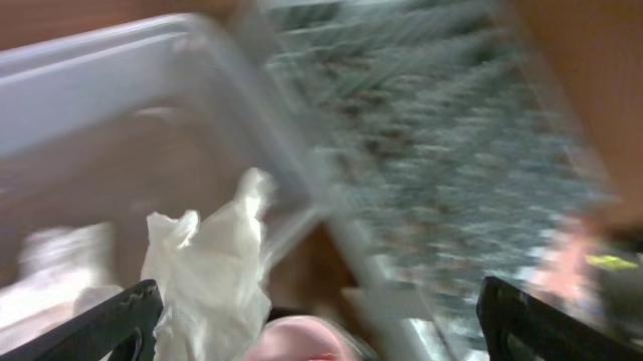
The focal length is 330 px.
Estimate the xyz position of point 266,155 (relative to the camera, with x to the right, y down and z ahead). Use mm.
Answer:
(-60, -27, 350)

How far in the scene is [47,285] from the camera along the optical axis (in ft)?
0.679

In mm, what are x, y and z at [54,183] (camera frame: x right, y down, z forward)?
(-208, 1, 251)

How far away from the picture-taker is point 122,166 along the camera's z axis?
278mm

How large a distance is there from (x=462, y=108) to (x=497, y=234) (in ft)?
0.691

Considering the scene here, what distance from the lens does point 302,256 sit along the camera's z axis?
0.345 m

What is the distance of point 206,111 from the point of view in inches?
12.85

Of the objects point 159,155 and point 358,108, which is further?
point 358,108

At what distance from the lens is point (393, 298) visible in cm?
32.8

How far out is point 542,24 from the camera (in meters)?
0.633

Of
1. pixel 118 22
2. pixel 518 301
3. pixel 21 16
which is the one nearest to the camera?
pixel 518 301

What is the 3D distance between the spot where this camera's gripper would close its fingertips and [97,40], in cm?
23.0

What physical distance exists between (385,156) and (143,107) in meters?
0.282

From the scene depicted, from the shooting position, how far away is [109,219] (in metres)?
0.263

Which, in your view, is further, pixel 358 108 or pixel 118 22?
pixel 358 108

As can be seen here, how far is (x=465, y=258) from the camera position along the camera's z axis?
45.5 centimetres

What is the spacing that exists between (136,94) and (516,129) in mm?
598

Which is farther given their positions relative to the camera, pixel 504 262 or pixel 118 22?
pixel 504 262

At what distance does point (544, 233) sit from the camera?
52.2 centimetres

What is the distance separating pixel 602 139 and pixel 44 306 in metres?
0.883

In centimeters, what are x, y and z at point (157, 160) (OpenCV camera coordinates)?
(-15.0, -1.8, 29.4)

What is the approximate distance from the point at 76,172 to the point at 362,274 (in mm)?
276

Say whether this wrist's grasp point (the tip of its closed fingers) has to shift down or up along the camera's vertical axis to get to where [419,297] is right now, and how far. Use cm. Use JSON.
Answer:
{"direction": "down", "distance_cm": 7.6}

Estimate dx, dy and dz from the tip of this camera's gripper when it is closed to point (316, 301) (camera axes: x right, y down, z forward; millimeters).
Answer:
(-5, 91, 243)

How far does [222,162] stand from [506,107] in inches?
20.59

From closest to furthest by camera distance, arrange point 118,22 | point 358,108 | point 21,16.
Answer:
point 21,16 → point 118,22 → point 358,108

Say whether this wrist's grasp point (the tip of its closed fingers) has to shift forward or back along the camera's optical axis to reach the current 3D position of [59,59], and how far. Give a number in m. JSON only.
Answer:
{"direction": "forward", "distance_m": 0.110}
